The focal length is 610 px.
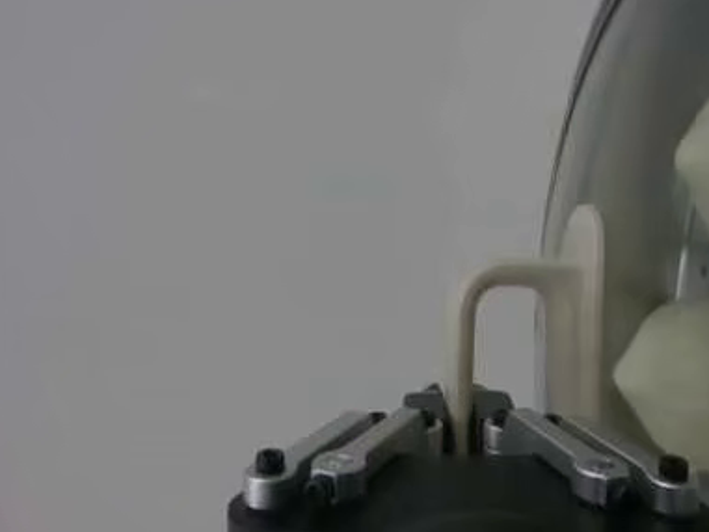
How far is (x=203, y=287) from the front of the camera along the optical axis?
0.514 m

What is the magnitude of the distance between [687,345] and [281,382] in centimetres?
34.1

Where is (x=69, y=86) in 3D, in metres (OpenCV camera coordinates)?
(-0.230, -0.147, 0.525)

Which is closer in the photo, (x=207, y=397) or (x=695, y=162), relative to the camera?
(x=695, y=162)

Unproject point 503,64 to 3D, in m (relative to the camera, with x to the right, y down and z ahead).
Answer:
(0.122, -0.166, 0.486)

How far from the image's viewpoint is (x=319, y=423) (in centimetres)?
50.4

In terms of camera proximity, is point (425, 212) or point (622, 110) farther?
point (425, 212)

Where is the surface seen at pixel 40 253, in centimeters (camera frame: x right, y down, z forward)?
(-24.9, -1.0, 52.2)

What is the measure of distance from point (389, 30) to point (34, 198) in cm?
31.8

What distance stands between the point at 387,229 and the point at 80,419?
0.286 m

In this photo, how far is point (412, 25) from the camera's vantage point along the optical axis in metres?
0.494

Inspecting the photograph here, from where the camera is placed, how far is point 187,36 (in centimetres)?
51.9

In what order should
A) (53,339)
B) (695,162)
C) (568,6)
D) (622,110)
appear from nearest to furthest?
(695,162)
(622,110)
(568,6)
(53,339)

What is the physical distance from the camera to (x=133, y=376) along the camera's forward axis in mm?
515

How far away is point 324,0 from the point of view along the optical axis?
50.4 cm

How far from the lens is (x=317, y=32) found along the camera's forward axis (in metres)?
0.509

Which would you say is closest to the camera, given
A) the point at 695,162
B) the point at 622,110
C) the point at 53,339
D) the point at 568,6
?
the point at 695,162

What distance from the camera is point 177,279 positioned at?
1.692ft

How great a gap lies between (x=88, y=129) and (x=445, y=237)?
0.305 metres

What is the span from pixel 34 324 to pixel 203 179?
17.5 centimetres

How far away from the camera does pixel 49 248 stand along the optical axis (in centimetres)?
52.2

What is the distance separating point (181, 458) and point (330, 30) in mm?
366

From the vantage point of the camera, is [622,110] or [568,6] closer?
[622,110]
